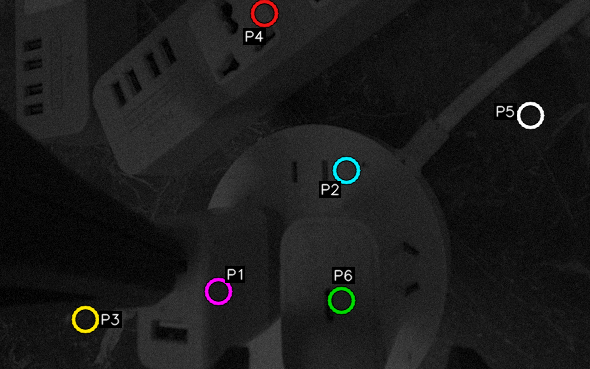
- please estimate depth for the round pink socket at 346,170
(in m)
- Close to 0.140m.
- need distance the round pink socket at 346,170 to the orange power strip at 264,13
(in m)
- It comes to 0.069m.
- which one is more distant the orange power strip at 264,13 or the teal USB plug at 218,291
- It's the orange power strip.
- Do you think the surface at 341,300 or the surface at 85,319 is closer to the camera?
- the surface at 341,300
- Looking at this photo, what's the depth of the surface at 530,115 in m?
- 0.137m, roughly.
